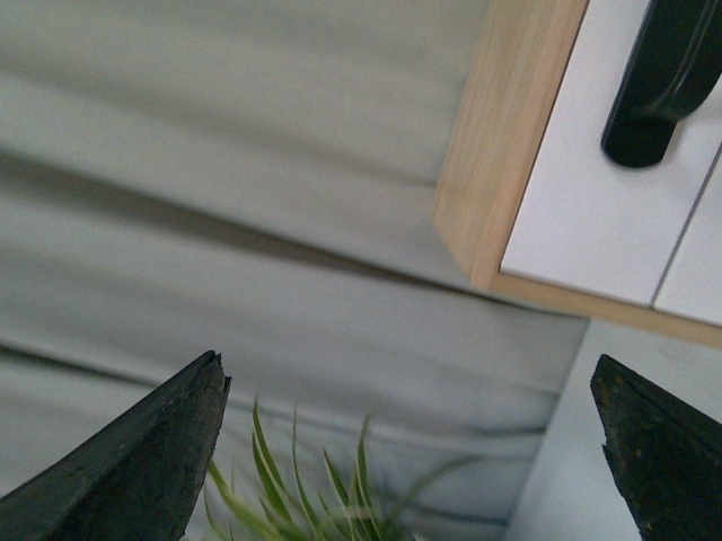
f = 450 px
distance gripper fingertips→the handle (centimeters)?

Distance is 16.9 cm.

